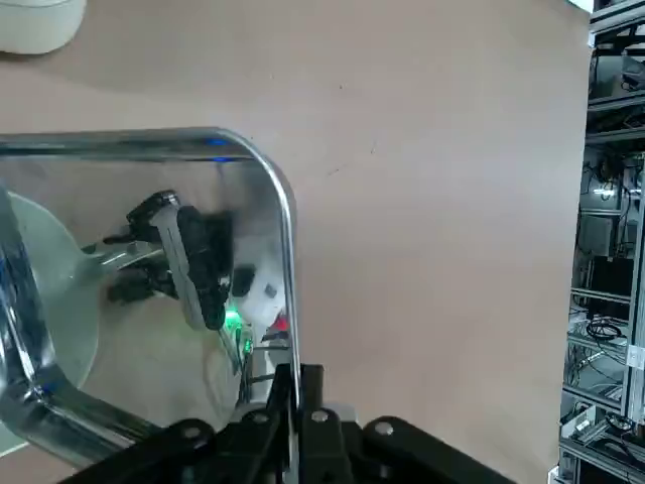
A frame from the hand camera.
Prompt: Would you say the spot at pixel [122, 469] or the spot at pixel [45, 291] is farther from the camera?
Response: spot at pixel [45, 291]

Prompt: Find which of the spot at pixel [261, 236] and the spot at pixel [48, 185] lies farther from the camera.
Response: spot at pixel [48, 185]

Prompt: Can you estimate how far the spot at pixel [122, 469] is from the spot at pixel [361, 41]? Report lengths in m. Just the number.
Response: 0.569

